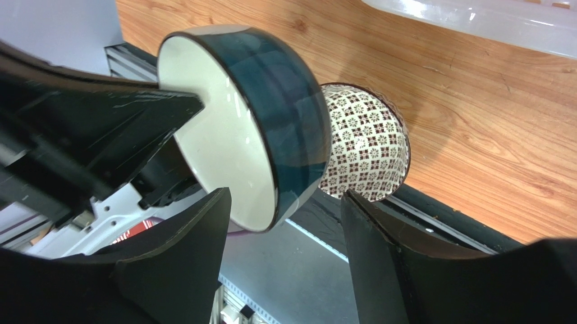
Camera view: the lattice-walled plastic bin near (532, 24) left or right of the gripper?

right

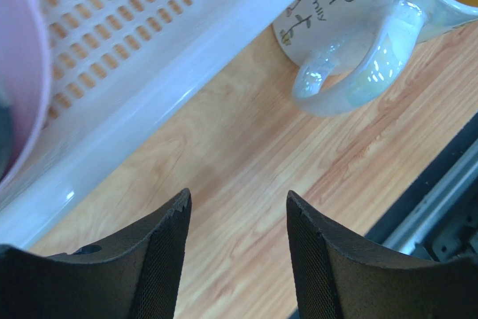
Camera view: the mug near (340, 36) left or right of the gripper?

right

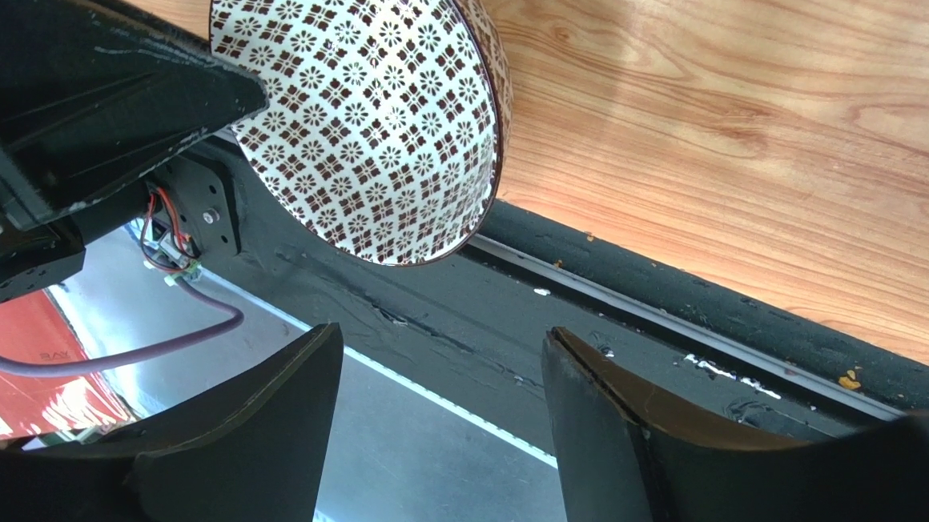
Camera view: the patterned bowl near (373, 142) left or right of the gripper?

left

